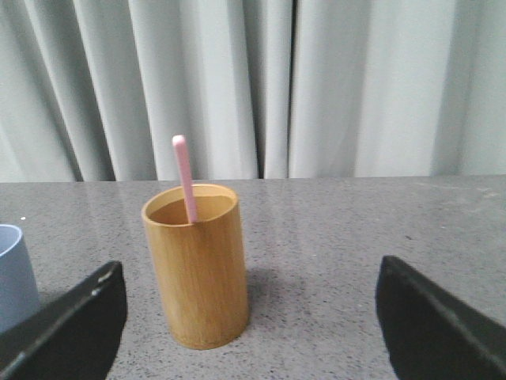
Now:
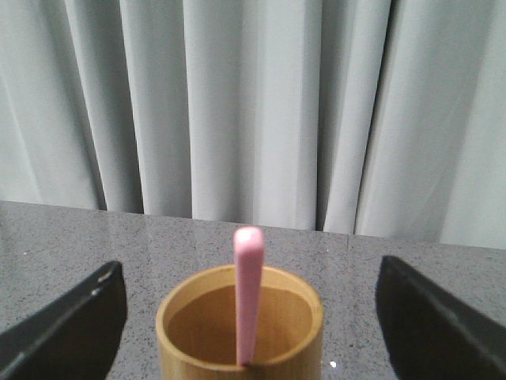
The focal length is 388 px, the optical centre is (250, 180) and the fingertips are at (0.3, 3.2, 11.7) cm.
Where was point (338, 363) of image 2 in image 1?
[269, 255]
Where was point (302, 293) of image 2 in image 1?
[228, 194]
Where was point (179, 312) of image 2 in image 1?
[156, 211]
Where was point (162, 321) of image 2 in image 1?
[145, 213]
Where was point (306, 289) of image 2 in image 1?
[229, 191]
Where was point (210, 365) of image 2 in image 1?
[174, 225]
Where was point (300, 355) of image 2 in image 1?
[224, 217]
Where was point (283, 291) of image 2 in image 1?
[218, 196]
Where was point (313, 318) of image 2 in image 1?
[233, 202]
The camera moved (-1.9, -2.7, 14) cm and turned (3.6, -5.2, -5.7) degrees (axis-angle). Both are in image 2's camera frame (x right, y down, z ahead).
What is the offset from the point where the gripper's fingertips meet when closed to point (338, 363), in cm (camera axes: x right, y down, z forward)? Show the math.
In image 1: (269, 255)
Lens distortion: small
Corrected for the turn = (269, 255) rotated by (-3.6, 5.2, 5.7) degrees = (296, 285)
Shift in y = 285 − 363 = -78 px
Pixels from centre = 285 − 180 = 105 px
Depth = (focal length × move down − pixels from centre × move ahead) ÷ shift = (388 × (-2.7) − 105 × 14) ÷ (-78) = (-1047.6 − 1470) ÷ (-78) = -2517.6 ÷ (-78) = 32.3 cm
Right of the camera ≈ 7.3 cm
Down from the camera ≈ 15.0 cm
Offset = (right, down, depth) − fingertips = (7.3, 15.0, 32.3) − (0.3, 3.2, 11.7) = (7.0, 11.8, 20.6) cm
Between the fingers? no
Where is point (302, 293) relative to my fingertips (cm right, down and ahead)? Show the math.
In image 1: (228, 194)
Lens distortion: small
Corrected for the turn = (228, 194) rotated by (-3.6, 5.2, 5.7) degrees = (261, 218)
Shift in y = 218 − 293 = -75 px
Pixels from centre = 218 − 180 = 38 px
Depth = (focal length × move down − pixels from centre × move ahead) ÷ shift = (388 × (-2.7) − 38 × 14) ÷ (-75) = (-1047.6 − 532) ÷ (-75) = -1579.6 ÷ (-75) = 21.1 cm
Right of the camera = (x − centre x) × depth ÷ focal length = (302 − 250) × 21.1 ÷ 388 = 2.8 cm
Down from the camera = (y − centre y) × depth ÷ focal length = (293 − 180) × 21.1 ÷ 388 = 6.1 cm
Offset = (right, down, depth) − fingertips = (2.8, 6.1, 21.1) − (0.3, 3.2, 11.7) = (2.5, 2.9, 9.4) cm
Between the fingers? no
